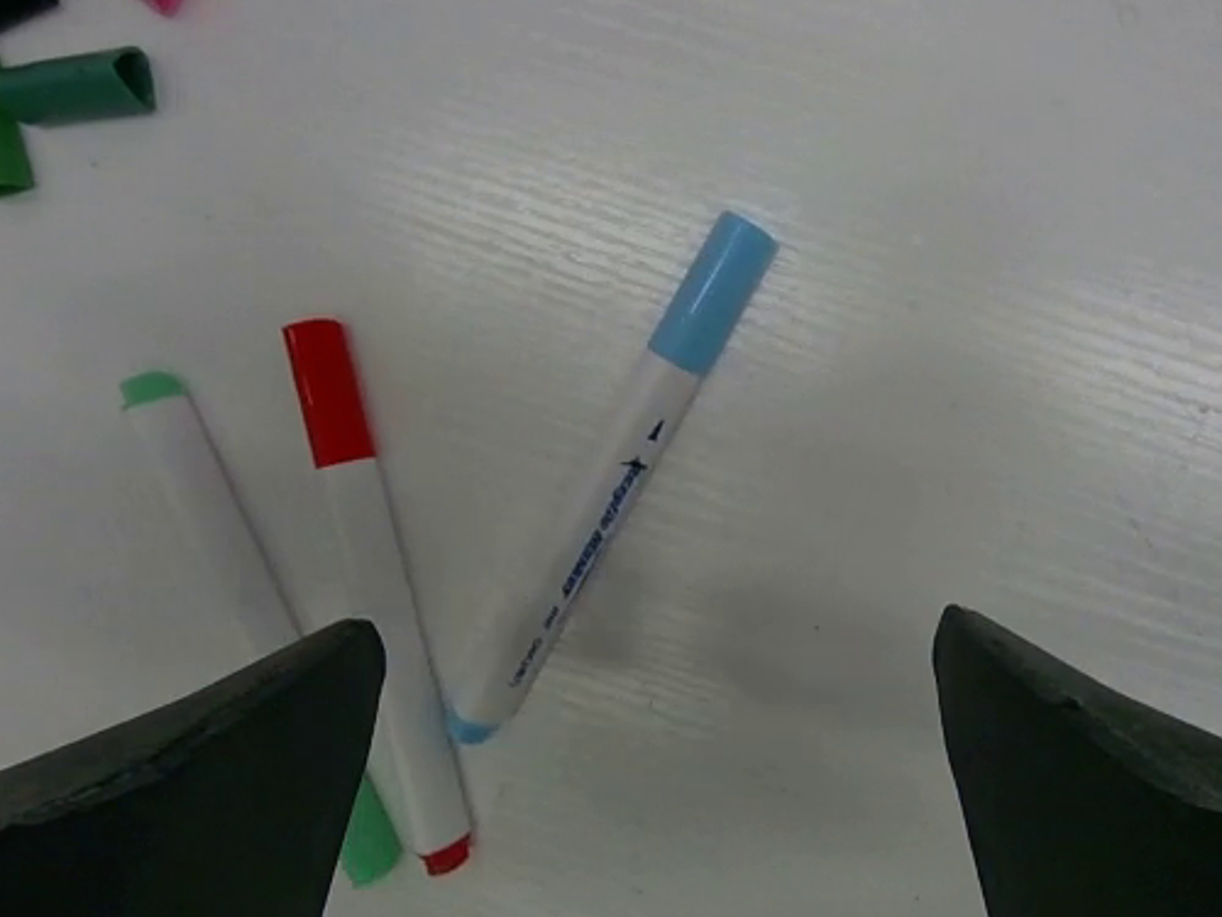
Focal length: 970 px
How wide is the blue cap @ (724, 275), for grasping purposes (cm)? The blue cap @ (724, 275): about 1.3 cm.
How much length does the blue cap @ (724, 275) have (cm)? Estimated 3.0 cm.
